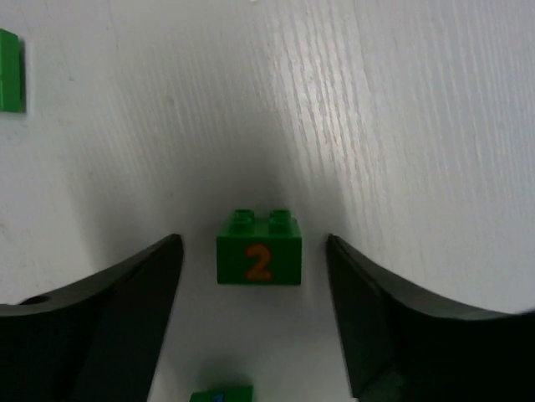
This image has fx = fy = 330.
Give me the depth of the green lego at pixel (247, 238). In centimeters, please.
Around 12.0 centimeters.

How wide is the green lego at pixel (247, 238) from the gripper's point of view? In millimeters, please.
Around 31 millimeters.

